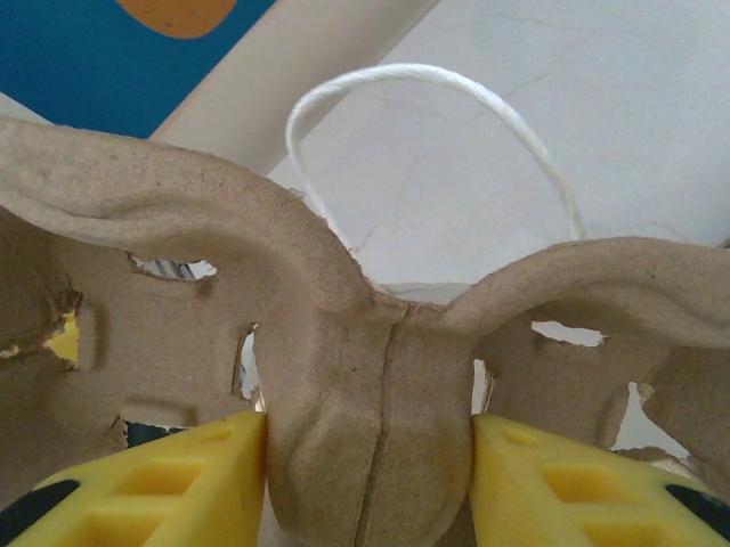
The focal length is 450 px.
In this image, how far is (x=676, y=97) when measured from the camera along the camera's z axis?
1.389ft

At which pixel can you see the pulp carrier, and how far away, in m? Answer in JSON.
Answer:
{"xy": [365, 365], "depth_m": 0.082}

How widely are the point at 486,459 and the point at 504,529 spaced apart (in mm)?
12

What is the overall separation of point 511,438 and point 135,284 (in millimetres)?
89

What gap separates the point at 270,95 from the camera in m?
0.610

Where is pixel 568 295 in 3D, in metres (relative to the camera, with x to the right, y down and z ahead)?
(0.037, 0.004, 0.081)

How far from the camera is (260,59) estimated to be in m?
0.570

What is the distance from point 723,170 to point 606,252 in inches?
16.59

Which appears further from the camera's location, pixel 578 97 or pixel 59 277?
pixel 578 97

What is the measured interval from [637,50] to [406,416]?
1.742 feet

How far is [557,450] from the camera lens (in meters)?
0.073

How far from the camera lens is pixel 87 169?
0.228 ft

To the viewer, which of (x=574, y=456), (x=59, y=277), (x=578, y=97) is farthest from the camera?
(x=578, y=97)

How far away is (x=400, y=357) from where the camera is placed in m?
0.082

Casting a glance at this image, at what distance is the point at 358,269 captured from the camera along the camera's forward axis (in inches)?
3.04

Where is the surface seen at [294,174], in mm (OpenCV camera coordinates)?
(-92, -133, 606)

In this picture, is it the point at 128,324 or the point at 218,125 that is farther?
the point at 218,125

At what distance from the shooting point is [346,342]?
3.21 inches
